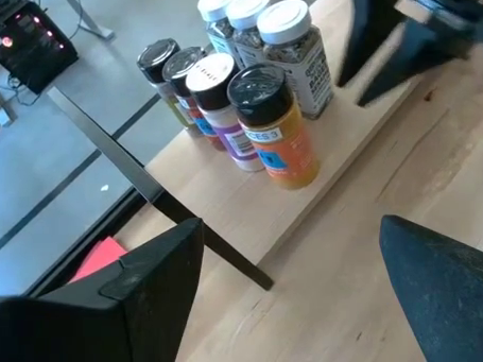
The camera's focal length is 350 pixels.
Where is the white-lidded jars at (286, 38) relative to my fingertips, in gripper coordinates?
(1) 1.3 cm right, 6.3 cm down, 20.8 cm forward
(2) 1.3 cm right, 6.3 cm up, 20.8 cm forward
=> (2)
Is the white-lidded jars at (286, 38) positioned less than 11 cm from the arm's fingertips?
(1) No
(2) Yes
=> (1)
